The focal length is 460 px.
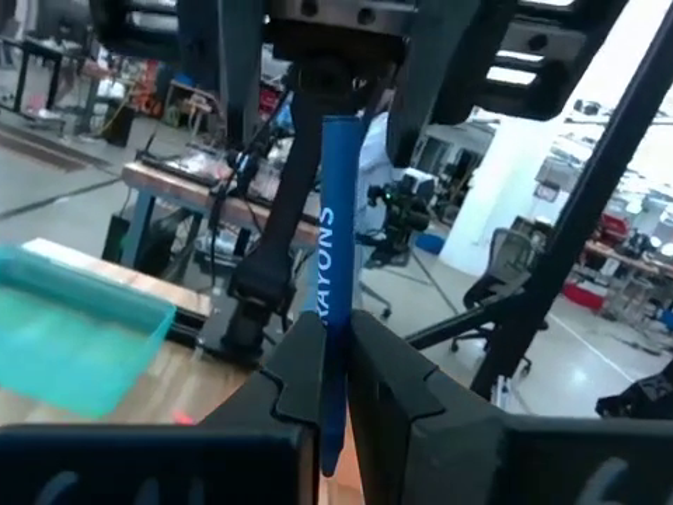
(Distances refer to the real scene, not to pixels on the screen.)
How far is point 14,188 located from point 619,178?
3.94m

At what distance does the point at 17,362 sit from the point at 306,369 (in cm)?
47.8

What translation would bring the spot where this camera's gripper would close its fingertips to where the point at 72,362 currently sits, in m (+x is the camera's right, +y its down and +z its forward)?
(-0.261, 0.089, 0.315)

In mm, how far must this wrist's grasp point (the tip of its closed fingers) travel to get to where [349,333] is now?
14

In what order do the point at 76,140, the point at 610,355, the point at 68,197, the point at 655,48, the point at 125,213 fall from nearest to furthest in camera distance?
the point at 655,48 → the point at 125,213 → the point at 68,197 → the point at 610,355 → the point at 76,140

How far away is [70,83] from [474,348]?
491.5 cm

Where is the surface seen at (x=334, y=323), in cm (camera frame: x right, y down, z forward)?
(-0.1, 1.5, 10.0)

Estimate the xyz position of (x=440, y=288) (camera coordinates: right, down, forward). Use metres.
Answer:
(1.003, 0.349, 4.523)

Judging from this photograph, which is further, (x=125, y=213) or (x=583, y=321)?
(x=583, y=321)

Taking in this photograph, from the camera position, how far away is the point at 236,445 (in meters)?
0.03

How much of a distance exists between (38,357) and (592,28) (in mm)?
496

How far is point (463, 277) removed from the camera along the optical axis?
5.17m

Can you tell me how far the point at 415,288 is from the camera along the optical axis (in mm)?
4339

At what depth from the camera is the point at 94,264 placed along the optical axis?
759mm

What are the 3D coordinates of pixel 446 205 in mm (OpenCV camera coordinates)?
(1221, -526, 5237)

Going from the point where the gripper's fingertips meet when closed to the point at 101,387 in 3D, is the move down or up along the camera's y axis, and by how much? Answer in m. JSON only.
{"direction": "down", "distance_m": 0.115}

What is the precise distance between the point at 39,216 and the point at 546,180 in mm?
4677

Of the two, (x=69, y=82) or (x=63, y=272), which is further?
(x=69, y=82)

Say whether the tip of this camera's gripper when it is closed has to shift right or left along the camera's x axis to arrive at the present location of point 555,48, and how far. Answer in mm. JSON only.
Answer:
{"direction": "right", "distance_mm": 75}

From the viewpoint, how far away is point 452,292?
453.4 cm

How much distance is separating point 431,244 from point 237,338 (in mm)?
4901

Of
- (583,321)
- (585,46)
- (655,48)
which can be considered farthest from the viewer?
(583,321)

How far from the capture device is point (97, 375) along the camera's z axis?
42.7cm

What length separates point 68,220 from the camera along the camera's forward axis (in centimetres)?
310.9

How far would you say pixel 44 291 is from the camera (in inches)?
23.47

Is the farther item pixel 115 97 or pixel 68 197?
pixel 115 97

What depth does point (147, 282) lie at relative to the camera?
0.77m
